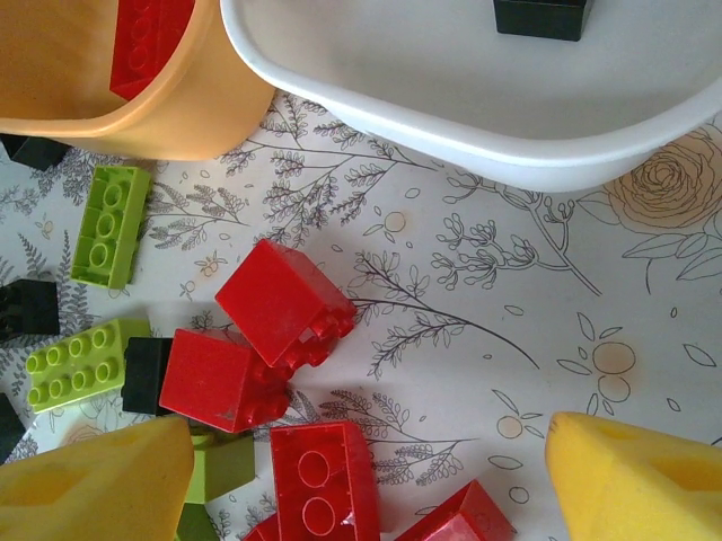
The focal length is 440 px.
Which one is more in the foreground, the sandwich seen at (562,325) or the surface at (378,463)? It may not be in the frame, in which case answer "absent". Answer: absent
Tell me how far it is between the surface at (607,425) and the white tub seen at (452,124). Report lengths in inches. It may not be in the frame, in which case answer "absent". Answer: I'd say 3.0 in.
